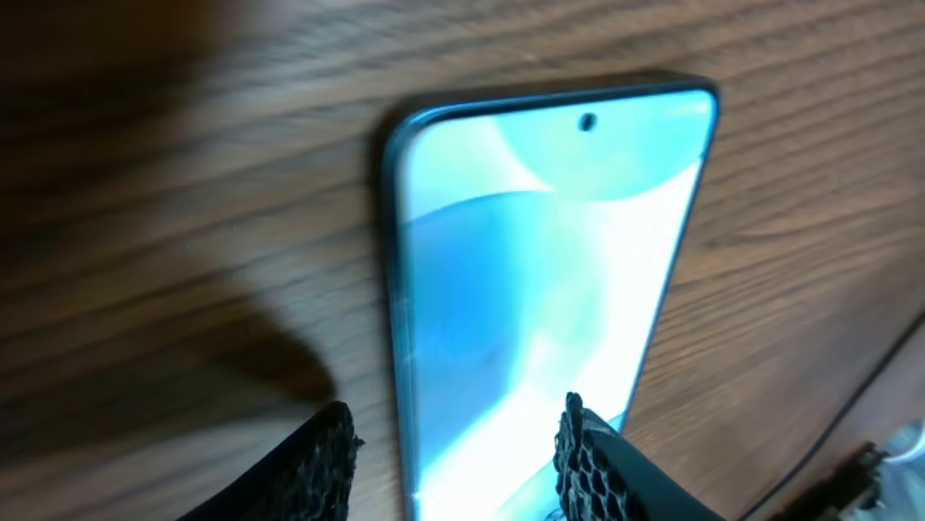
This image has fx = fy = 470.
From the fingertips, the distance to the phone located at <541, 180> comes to 0.052 m.
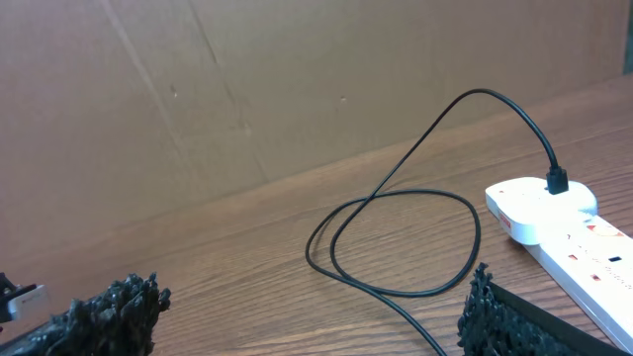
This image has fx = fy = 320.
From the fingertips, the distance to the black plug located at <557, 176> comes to 0.271 m.
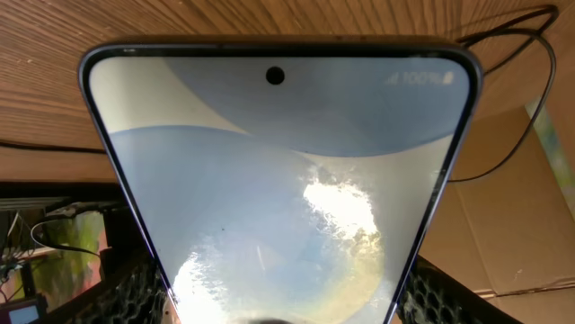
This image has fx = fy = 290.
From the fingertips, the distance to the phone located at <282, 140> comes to 0.048 m.
